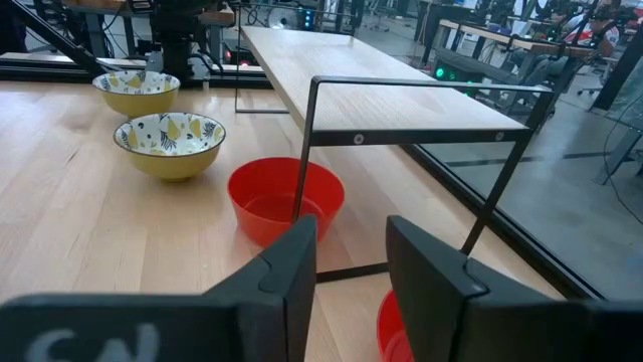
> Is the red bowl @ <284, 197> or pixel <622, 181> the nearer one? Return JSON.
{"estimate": "red bowl @ <284, 197>"}
